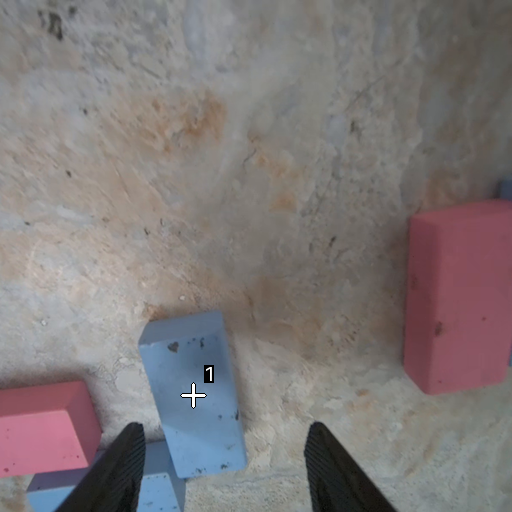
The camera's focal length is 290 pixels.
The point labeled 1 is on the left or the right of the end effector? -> left
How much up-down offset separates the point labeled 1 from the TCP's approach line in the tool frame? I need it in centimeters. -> up by 0.3
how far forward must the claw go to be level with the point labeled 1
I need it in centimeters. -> 1.2
